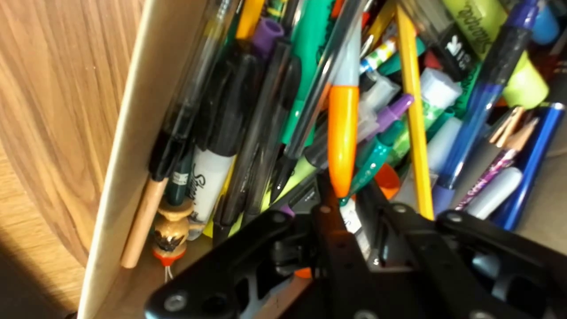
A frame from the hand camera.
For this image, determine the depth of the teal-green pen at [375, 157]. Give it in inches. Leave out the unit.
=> 6.0
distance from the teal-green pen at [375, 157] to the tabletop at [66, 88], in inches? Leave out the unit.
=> 7.1
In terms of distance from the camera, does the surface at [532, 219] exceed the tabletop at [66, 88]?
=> no
